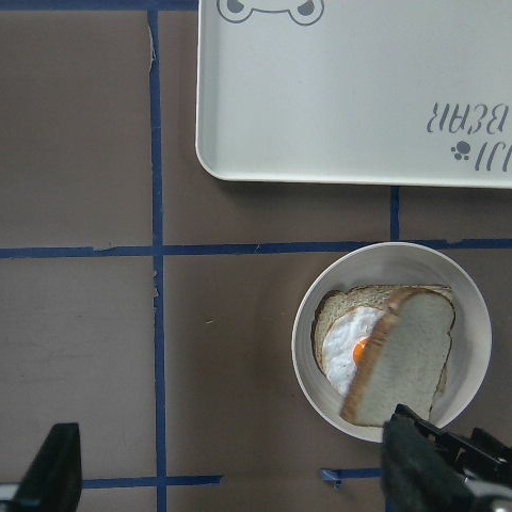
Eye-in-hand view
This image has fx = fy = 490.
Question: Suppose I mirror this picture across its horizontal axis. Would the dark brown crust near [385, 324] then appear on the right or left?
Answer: right

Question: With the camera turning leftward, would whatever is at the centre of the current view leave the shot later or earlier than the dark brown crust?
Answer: later

